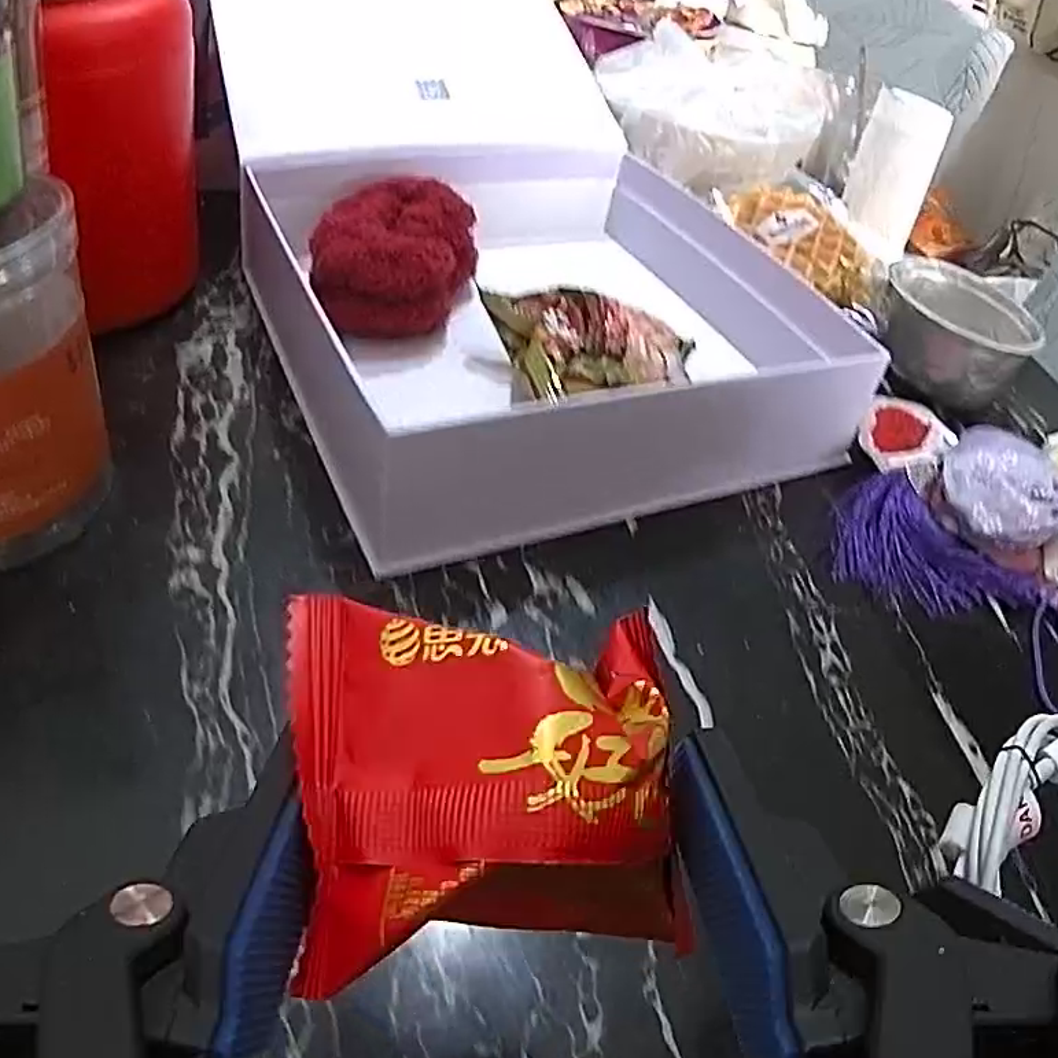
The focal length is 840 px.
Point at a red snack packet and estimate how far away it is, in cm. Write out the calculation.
Pixel: (480, 781)
Edges: (302, 797), (666, 789)
Size in pixels = sqrt((666 - 302)^2 + (797 - 789)^2) = 364 px
True size: about 4.4 cm
Distance = focal length * true size / size in pixels = 840 * 4.4 / 364 = 10.2 cm
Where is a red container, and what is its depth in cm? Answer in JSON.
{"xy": [122, 50], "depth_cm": 27.2}
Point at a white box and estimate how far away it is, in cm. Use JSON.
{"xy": [373, 50], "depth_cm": 41.6}
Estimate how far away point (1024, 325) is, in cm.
39.9
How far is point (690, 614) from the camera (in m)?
0.282
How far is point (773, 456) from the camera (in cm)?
32.9
